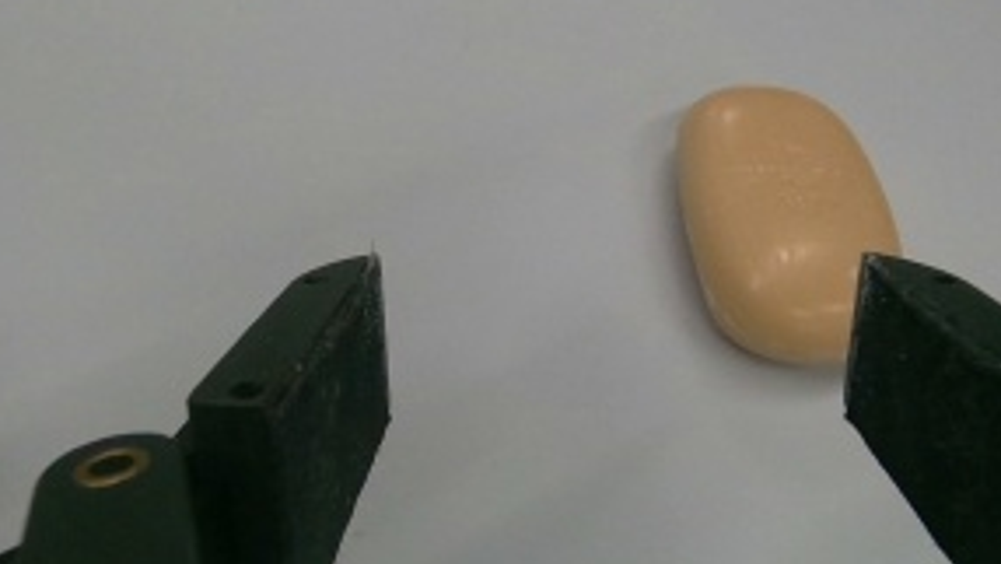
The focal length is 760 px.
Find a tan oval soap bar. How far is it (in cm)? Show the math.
Position in the image: (789, 215)
Edges: (695, 248), (884, 197)
Apparent size = √((884 − 695)² + (248 − 197)²) = 196 px
True size ≈ 5.5 cm
Depth = focal length × true size ÷ apparent size = 760 × 5.5 ÷ 196 = 21.3 cm
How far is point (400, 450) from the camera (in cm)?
17.8
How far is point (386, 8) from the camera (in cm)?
26.8
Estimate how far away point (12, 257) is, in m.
0.196
